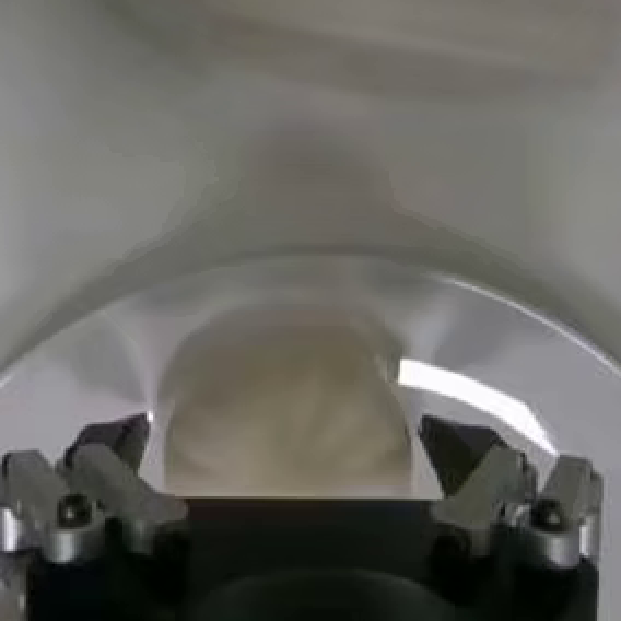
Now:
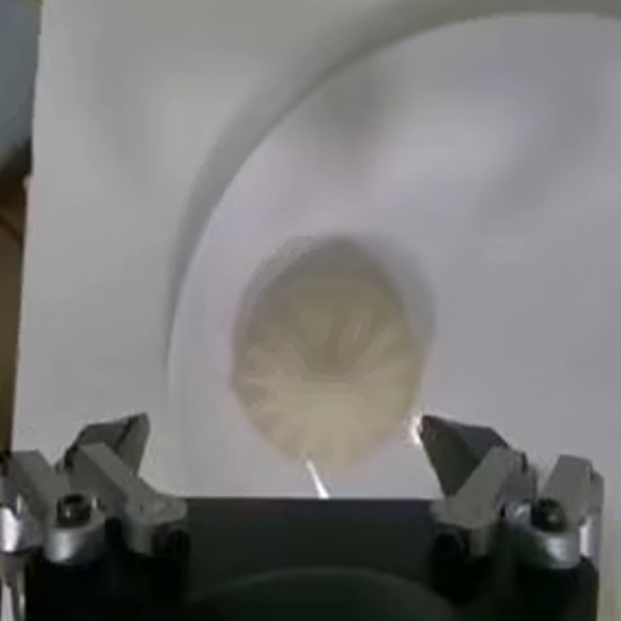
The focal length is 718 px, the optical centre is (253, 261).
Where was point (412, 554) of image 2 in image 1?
on the gripper
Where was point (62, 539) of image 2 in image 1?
on the gripper
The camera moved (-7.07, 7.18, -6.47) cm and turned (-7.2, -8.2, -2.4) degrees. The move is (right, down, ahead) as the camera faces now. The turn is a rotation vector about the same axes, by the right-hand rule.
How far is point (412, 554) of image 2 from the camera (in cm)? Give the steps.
In image 1: it moves with the camera, so can't triangulate
Estimated depth ≈ 14.5 cm
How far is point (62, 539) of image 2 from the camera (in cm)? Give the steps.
In image 1: it moves with the camera, so can't triangulate
Estimated depth ≈ 13.9 cm
